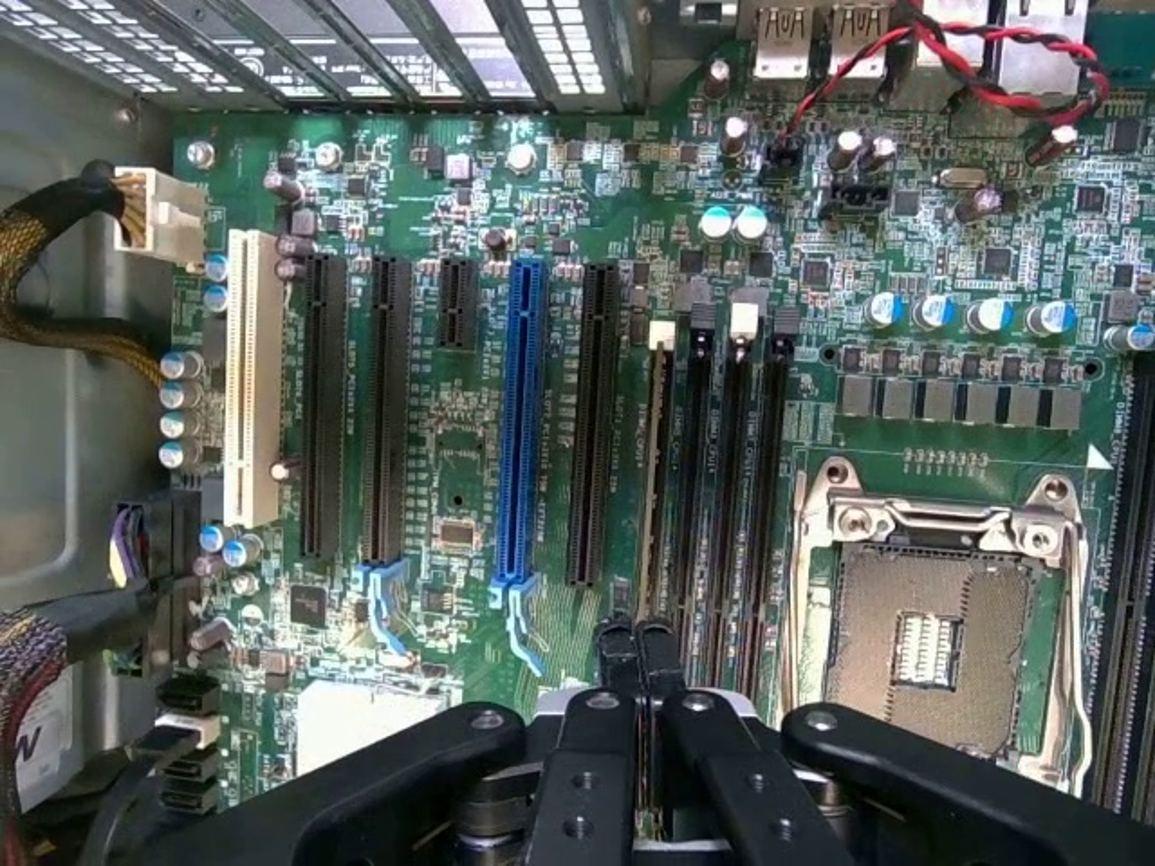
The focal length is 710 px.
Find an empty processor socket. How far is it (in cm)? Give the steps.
Position in the image: (928, 632)
Edges: (836, 637), (1019, 659)
Size in pixels = √((1019 − 836)² + (659 − 637)²) = 184 px
Physical size ≈ 4.8 cm
Distance = focal length × physical size ÷ size in pixels = 710 × 4.8 ÷ 184 = 18.5 cm
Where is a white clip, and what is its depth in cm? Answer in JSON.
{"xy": [661, 334], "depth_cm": 18.0}
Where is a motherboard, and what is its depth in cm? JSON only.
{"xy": [450, 469], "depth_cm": 21.4}
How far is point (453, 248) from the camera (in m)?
0.208
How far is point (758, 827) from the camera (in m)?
0.075
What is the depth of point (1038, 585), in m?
0.190
